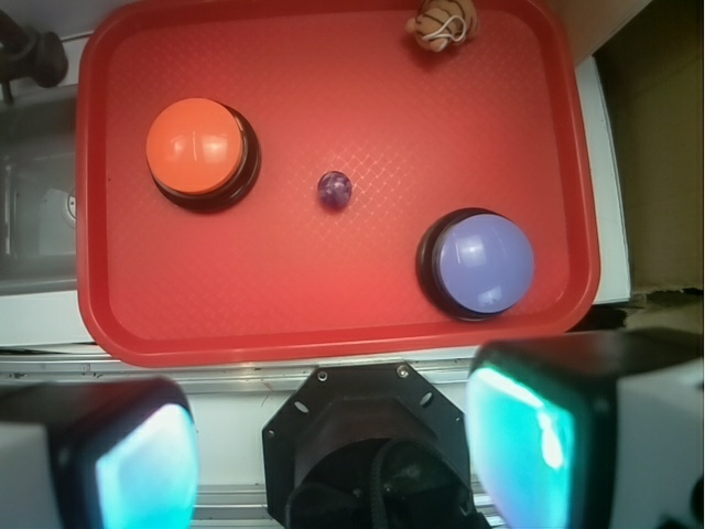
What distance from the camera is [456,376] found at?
285mm

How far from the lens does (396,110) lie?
0.29 m

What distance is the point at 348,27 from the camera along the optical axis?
0.973ft

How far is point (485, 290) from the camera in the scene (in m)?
0.25

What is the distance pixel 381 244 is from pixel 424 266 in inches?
1.53

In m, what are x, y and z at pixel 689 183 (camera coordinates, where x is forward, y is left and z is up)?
(0.243, -0.265, 0.064)

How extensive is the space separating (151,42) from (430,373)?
0.36 meters

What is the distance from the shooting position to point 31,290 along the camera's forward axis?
28.1 cm

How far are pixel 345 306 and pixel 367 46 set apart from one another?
0.22 metres

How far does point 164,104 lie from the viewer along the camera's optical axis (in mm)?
288

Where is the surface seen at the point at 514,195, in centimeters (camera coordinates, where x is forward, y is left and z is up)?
(29.3, -14.8, 6.1)

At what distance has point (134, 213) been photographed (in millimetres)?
283

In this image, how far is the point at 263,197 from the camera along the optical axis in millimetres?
287

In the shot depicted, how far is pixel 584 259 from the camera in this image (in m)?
0.28

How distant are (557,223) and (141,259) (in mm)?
338

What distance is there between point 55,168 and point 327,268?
243 mm

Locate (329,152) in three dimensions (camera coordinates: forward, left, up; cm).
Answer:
(29.2, 0.4, 9.4)

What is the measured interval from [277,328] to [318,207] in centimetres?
10.1
